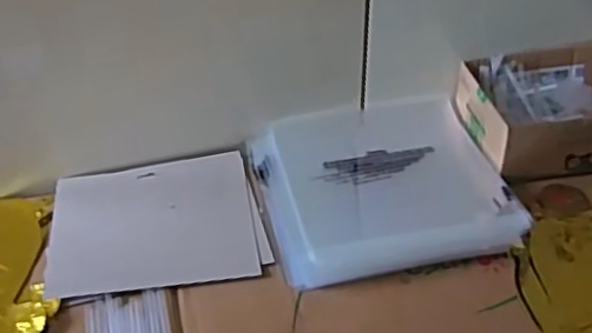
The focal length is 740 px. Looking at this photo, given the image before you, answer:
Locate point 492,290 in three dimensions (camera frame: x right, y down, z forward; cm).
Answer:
(17.2, 10.9, 66.3)

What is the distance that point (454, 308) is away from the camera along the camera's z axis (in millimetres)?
650

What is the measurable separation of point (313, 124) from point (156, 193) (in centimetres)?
18.6

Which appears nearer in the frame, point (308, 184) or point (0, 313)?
point (0, 313)

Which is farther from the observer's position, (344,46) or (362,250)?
(344,46)

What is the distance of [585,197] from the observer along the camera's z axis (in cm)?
75.8

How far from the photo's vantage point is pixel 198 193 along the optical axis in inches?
29.99

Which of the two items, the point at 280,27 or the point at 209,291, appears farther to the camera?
the point at 280,27

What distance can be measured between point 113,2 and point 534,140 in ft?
1.390

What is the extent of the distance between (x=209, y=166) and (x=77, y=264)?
17.7 cm

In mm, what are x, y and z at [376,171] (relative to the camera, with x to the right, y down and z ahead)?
(82, 5, 760)

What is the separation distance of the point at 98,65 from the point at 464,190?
378mm

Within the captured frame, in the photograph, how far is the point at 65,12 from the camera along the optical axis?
0.675m

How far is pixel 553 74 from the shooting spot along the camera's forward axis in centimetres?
83.2

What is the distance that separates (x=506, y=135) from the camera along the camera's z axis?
28.67 inches

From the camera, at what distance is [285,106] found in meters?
0.791

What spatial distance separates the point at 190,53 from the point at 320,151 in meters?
0.168

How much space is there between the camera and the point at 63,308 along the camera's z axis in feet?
2.126

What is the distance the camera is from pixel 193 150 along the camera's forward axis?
2.605 feet

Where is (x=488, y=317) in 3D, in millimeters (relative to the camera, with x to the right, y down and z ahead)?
(163, 128, 640)

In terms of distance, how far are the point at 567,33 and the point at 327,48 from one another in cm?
29.7
